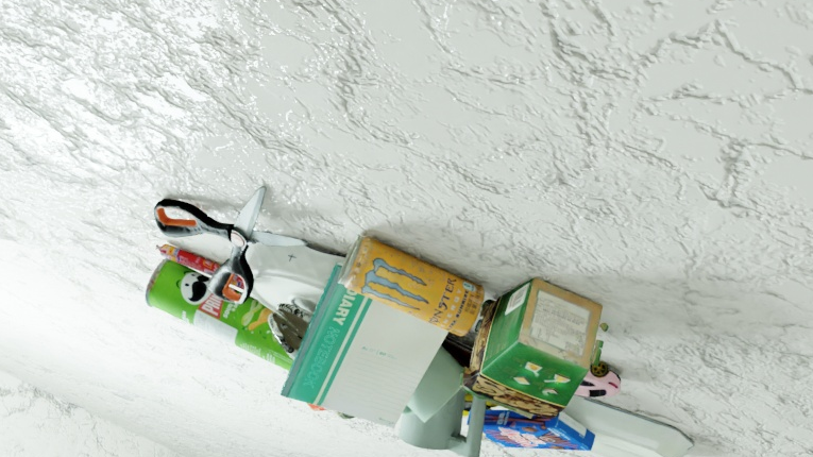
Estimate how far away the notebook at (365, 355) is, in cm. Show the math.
Opposite edges: (342, 266), (283, 396)
True size across the view ≈ 16.4 cm
Size in pixels = √((342 − 283)² + (396 − 266)²) = 143 px
Focal length ≈ 980 px
Distance = focal length × true size ÷ size in pixels = 980 × 16.4 ÷ 143 = 112.4 cm
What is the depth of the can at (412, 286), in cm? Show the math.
Opposite edges: (346, 258), (478, 317)
True size across the view ≈ 15.0 cm
Size in pixels = √((478 − 346)² + (317 − 258)²) = 145 px
Distance = focal length × true size ÷ size in pixels = 980 × 15.0 ÷ 145 = 101.4 cm
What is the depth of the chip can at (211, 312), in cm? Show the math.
Opposite edges: (146, 290), (292, 360)
True size across the view ≈ 21.1 cm
Size in pixels = √((292 − 146)² + (360 − 290)²) = 162 px
Distance = focal length × true size ÷ size in pixels = 980 × 21.1 ÷ 162 = 127.6 cm
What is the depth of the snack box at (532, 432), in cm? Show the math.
Opposite edges: (483, 426), (594, 435)
True size across the view ≈ 15.0 cm
Size in pixels = √((594 − 483)² + (435 − 426)²) = 111 px
Distance = focal length × true size ÷ size in pixels = 980 × 15.0 ÷ 111 = 132.4 cm
